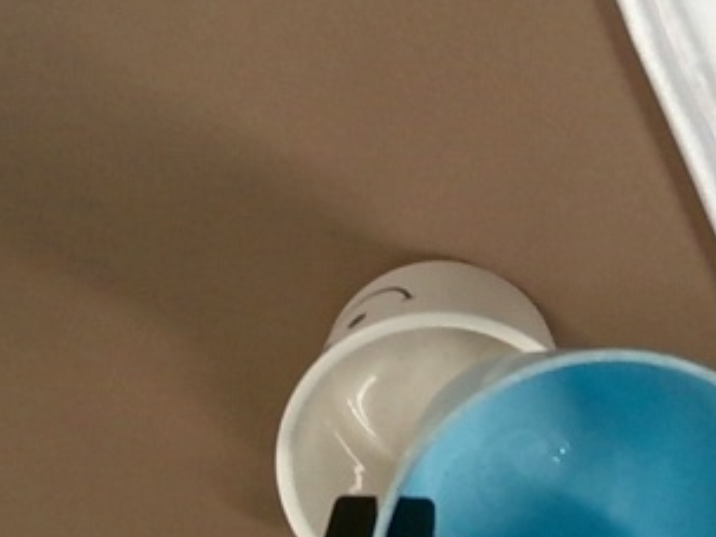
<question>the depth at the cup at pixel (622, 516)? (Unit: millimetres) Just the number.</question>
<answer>204</answer>
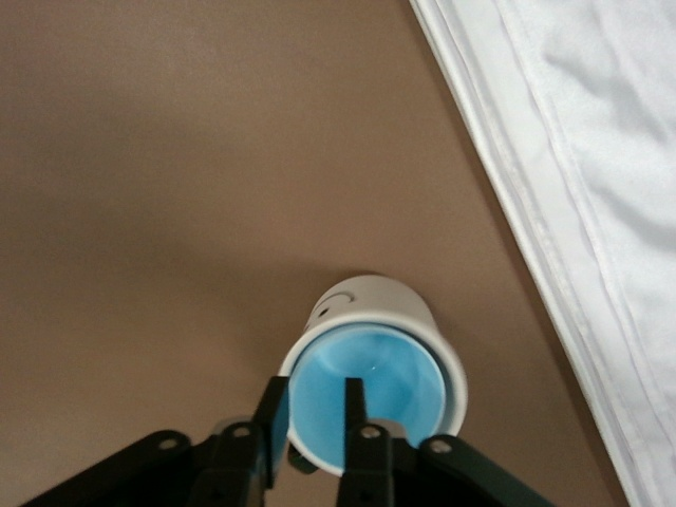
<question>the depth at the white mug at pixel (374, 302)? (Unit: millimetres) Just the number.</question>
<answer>192</answer>
